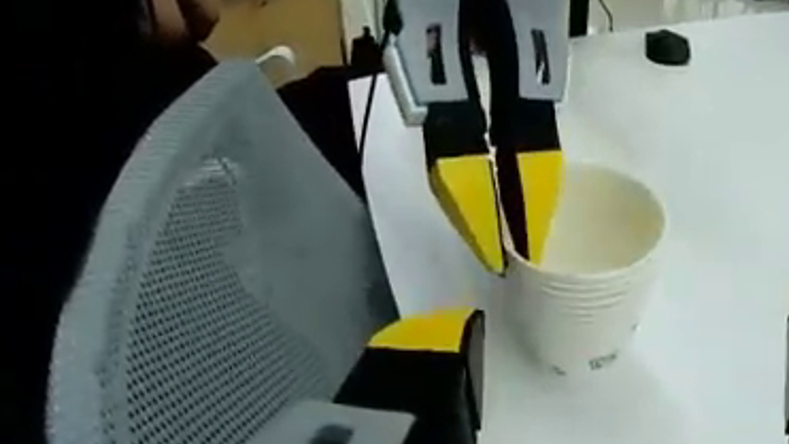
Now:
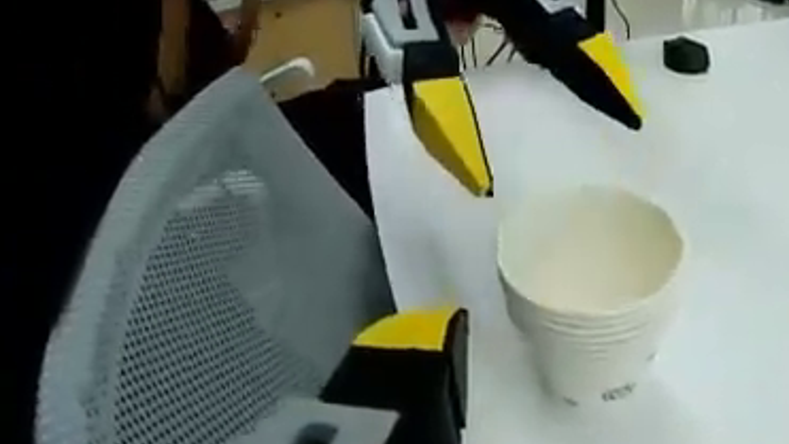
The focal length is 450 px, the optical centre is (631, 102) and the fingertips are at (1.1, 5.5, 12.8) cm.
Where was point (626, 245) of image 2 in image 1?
[612, 216]
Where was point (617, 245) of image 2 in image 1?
[604, 216]
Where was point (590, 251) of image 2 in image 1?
[580, 221]
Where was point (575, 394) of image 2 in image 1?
[563, 361]
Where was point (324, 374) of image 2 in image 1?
[327, 362]
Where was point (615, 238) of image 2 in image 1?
[602, 210]
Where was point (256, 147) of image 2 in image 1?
[256, 133]
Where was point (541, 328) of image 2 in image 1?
[533, 290]
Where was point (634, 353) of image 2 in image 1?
[619, 320]
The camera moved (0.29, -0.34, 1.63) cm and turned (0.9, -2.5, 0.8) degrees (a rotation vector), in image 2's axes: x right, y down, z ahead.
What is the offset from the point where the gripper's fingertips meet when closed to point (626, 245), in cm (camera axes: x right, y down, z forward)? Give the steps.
Same point in image 1: (612, 216)
Lens distortion: too large to triangulate
Depth by eye ≈ 18.5 cm
Right of the camera ≈ -0.2 cm
Down from the camera ≈ 6.1 cm
From the fingertips = (right, down, depth) − fingertips = (-0.2, 6.1, 18.5) − (1.1, 5.5, 12.8) = (-1.3, 0.6, 5.7) cm
Between the fingers? no
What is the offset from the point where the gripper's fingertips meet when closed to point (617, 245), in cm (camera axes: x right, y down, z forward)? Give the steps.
Same point in image 1: (604, 216)
Lens distortion: too large to triangulate
Depth by eye ≈ 18.6 cm
Right of the camera ≈ -0.6 cm
Down from the camera ≈ 6.1 cm
From the fingertips = (right, down, depth) − fingertips = (-0.6, 6.1, 18.6) − (1.1, 5.5, 12.8) = (-1.7, 0.6, 5.8) cm
Between the fingers? no
